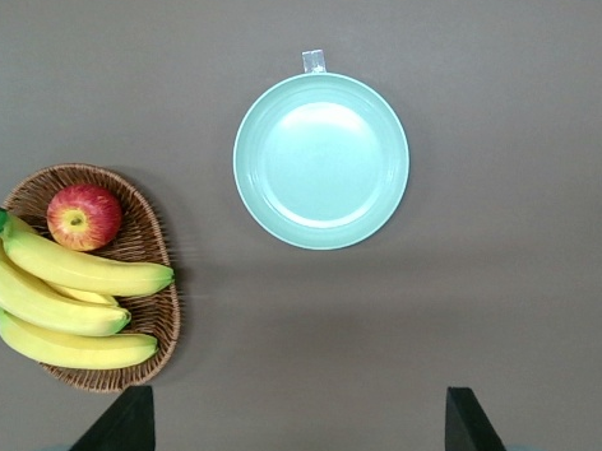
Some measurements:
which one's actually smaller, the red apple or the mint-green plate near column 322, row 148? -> The red apple
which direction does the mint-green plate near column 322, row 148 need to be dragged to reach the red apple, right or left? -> Left
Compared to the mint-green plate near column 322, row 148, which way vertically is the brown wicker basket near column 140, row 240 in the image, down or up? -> Down
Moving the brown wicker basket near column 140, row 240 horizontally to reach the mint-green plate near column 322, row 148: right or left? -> Right
